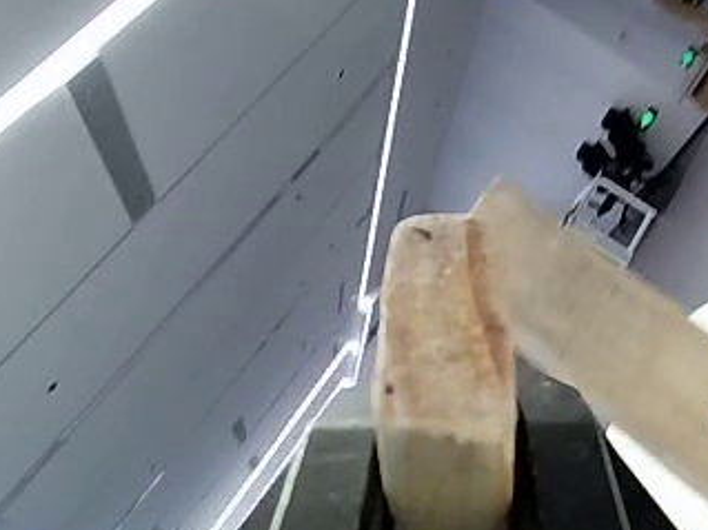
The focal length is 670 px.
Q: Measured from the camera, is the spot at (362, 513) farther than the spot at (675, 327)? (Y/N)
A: N
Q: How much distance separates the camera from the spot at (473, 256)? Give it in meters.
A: 0.085
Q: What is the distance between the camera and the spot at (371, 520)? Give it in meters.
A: 0.063
